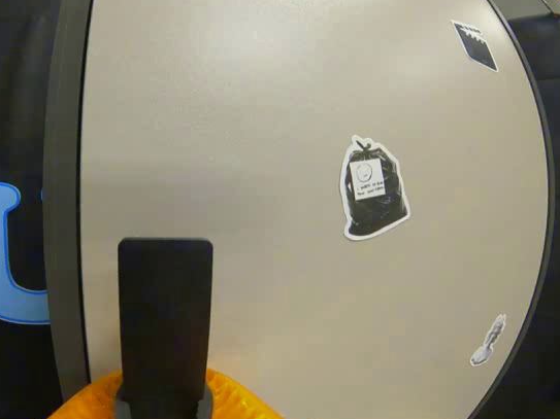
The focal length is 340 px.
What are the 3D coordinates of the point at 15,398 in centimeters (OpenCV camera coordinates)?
(-47.9, 44.3, 41.0)

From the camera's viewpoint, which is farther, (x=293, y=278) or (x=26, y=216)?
(x=26, y=216)

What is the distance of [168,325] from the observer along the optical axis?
0.316 feet

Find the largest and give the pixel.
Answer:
(374, 189)

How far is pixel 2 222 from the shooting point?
1.421 ft

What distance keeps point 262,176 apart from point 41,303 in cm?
54.4

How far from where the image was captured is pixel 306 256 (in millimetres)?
159

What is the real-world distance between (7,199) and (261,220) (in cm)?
53.5

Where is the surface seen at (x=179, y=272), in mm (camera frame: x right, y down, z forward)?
(-30, 22, 97)

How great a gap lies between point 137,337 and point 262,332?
0.235ft

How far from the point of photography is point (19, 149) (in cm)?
44.9

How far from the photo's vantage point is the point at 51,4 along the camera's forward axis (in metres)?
0.45

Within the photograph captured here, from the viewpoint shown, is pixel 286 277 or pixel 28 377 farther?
pixel 28 377

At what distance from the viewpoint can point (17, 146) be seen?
447 mm

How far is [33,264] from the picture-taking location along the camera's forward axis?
1.508 ft

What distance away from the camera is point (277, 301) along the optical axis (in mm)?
154

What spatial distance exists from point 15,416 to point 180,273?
0.73m
